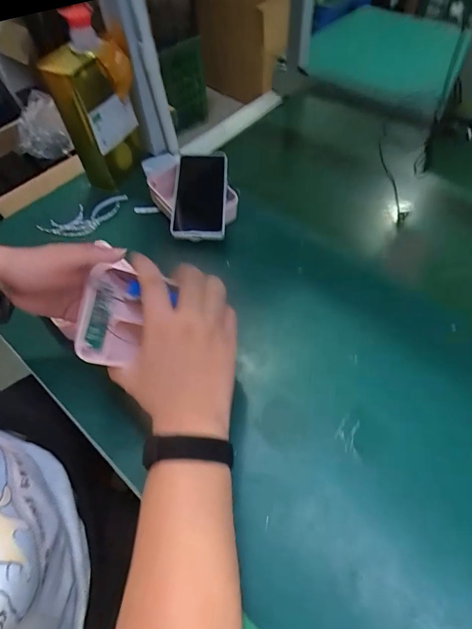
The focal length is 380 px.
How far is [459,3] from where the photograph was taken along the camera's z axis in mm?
1527

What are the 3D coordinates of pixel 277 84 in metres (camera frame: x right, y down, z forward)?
(0.112, -0.628, 1.025)

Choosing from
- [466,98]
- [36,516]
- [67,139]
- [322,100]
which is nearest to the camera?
[36,516]

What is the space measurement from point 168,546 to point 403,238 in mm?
576

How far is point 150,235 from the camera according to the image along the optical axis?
0.646 m

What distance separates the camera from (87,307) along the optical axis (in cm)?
36.1

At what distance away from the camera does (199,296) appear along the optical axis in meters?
0.346

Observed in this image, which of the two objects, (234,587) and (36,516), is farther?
(36,516)

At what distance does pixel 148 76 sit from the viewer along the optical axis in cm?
58.9

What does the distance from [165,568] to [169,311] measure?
0.672 ft

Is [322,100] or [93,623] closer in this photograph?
[93,623]

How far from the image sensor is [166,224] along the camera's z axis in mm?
638

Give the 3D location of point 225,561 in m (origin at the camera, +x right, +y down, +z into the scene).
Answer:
(-0.008, 0.189, 0.288)

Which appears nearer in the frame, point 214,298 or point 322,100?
point 214,298

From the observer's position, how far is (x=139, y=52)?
56.1 cm

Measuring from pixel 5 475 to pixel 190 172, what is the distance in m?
0.575

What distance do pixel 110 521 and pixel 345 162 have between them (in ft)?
2.598

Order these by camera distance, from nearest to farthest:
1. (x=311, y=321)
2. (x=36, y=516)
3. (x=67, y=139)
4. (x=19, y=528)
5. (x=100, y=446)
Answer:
(x=19, y=528), (x=36, y=516), (x=100, y=446), (x=311, y=321), (x=67, y=139)

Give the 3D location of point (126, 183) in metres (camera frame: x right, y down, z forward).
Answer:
(-0.204, -0.244, 0.700)

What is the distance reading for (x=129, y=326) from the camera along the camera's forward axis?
14.71 inches

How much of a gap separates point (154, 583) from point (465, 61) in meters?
0.893

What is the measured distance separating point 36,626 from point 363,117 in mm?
927

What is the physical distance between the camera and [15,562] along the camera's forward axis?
0.318m
